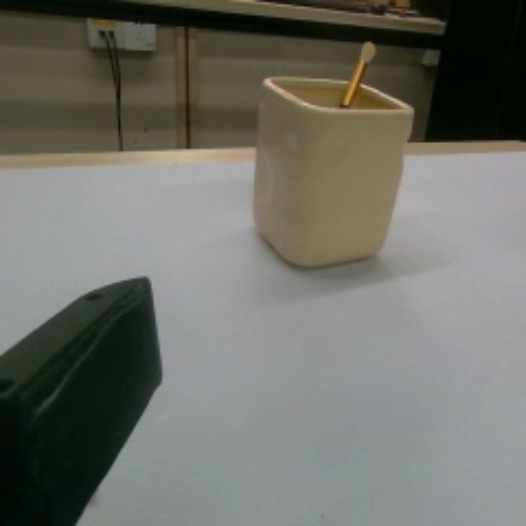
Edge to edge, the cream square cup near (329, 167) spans 10 centimetres.
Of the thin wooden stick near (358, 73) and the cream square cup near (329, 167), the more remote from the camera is the thin wooden stick.
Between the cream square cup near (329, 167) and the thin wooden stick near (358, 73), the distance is 10 centimetres.
